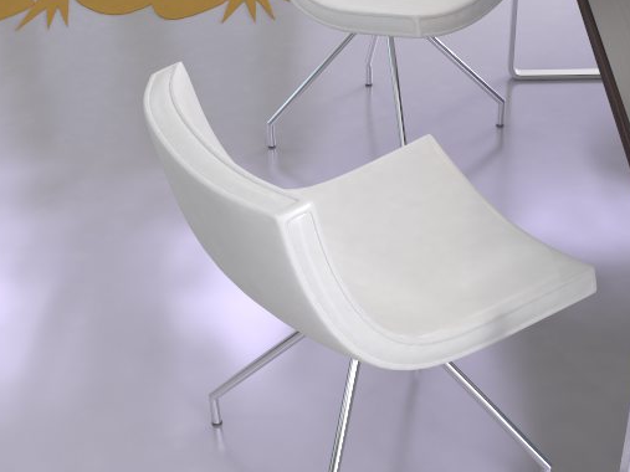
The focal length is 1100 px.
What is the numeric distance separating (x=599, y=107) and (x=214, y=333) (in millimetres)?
1454

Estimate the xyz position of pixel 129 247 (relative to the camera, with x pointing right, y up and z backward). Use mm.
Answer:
(-472, -30, -2788)

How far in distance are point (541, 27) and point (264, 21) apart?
0.95m

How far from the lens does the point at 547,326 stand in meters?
2.47

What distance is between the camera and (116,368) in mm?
2404

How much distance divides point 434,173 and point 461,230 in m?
0.16

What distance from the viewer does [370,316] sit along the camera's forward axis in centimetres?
174

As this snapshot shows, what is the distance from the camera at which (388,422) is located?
2.23 meters

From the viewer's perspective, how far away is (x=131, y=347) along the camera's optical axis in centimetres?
246

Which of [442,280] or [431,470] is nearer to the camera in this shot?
[442,280]

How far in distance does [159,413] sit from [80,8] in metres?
2.27

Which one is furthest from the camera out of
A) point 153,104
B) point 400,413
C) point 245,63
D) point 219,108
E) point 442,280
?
point 245,63

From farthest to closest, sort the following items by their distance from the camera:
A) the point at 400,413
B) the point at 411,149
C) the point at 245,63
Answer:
the point at 245,63 → the point at 400,413 → the point at 411,149

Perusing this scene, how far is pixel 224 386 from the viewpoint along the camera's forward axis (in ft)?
7.12

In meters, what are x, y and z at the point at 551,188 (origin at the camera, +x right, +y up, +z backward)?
(0.62, 0.13, -2.93)

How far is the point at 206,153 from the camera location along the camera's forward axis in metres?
1.56

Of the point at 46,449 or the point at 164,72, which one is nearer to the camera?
the point at 164,72

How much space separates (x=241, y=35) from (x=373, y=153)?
0.94 meters

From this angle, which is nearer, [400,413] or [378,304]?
[378,304]

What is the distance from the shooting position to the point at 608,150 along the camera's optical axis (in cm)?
308

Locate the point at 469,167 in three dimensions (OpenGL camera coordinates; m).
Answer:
(0.42, 0.19, -3.04)

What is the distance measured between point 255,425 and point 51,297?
69cm

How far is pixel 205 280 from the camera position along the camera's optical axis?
8.73 ft
